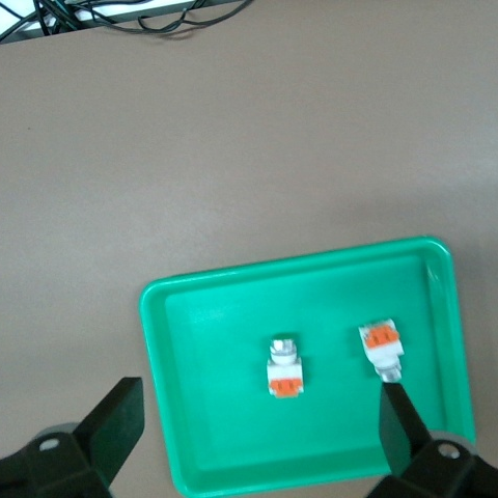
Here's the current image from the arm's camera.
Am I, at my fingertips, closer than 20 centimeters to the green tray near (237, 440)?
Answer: no
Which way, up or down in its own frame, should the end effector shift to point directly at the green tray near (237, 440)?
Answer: down
